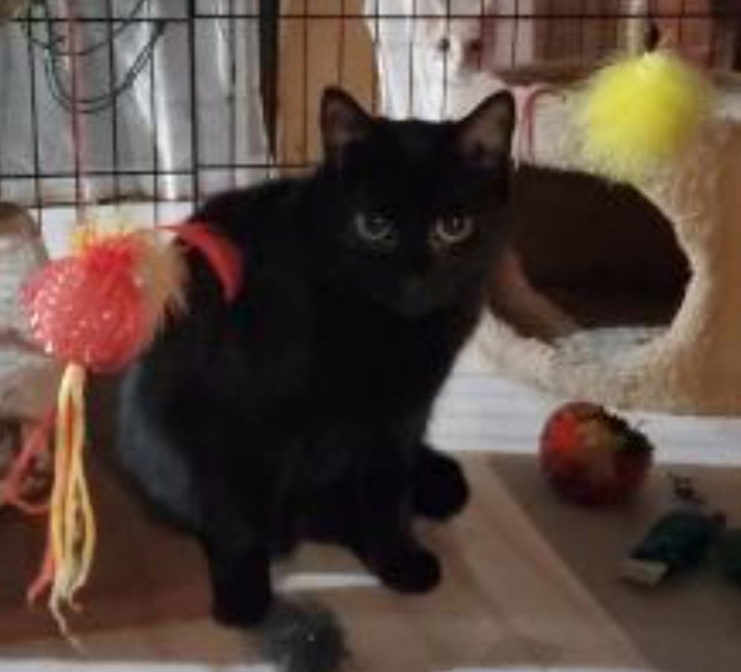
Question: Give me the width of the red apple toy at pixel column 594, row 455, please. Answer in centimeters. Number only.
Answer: 6.6

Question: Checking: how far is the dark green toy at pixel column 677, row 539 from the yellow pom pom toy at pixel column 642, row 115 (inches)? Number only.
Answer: 10.5

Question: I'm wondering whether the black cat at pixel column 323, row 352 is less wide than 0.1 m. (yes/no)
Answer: No.

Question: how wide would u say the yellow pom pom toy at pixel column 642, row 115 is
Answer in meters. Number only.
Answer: 0.087

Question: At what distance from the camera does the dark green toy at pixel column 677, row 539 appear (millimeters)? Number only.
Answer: 1137

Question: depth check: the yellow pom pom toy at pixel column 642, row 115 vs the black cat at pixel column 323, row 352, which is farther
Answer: yellow pom pom toy

